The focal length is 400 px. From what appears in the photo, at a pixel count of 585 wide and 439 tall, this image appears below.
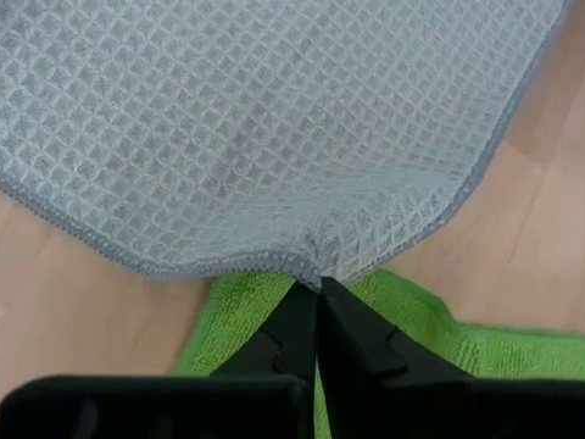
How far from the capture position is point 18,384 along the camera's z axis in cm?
13.2

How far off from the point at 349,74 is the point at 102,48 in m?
0.10

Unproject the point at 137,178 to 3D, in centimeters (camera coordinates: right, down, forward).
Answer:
(-5.7, -1.5, 14.1)

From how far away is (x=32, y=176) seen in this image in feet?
0.43

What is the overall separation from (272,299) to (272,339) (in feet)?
0.29

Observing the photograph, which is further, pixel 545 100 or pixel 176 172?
pixel 545 100

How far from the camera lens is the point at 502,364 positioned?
0.625ft

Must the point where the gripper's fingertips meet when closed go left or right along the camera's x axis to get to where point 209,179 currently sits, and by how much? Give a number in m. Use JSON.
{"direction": "left", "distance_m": 0.036}

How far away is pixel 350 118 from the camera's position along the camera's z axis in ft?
0.55

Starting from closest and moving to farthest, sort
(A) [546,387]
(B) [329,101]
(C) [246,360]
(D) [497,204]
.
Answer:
(A) [546,387], (C) [246,360], (B) [329,101], (D) [497,204]

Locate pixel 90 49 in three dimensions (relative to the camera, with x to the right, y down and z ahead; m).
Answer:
(-0.073, -0.061, 0.138)

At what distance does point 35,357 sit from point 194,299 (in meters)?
0.06

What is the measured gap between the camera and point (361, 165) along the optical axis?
0.550 feet

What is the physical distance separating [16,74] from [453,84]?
17.6cm

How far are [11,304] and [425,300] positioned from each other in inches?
6.50

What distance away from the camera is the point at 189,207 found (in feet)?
0.48

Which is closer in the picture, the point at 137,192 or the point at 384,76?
the point at 137,192

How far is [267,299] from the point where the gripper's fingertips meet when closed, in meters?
0.05

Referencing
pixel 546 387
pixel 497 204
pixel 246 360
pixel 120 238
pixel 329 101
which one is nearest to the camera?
pixel 546 387

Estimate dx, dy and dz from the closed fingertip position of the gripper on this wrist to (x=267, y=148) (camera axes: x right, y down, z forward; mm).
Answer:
(-14, -48, 47)

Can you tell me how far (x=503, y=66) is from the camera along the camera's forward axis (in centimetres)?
18.9

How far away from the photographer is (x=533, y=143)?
0.669 feet

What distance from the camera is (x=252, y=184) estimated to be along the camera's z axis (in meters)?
0.15

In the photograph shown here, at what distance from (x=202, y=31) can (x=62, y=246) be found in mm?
96

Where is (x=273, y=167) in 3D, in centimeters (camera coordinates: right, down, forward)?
(-0.8, -2.0, 15.7)

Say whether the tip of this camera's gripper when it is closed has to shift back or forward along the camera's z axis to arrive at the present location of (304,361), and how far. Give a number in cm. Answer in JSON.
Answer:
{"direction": "back", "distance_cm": 4.7}
